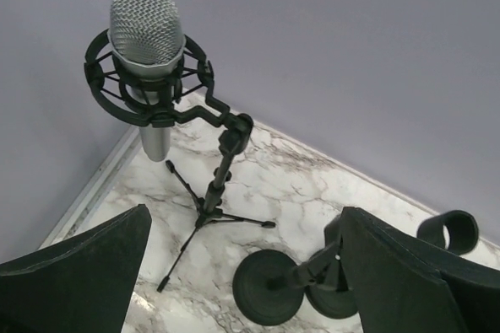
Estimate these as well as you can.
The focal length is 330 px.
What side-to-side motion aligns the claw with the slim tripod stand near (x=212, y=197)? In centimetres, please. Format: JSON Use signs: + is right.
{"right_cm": -5.1}

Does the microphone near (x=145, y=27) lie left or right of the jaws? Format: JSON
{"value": "left"}

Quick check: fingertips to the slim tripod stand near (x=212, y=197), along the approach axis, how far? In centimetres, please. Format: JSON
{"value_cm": 14.5}

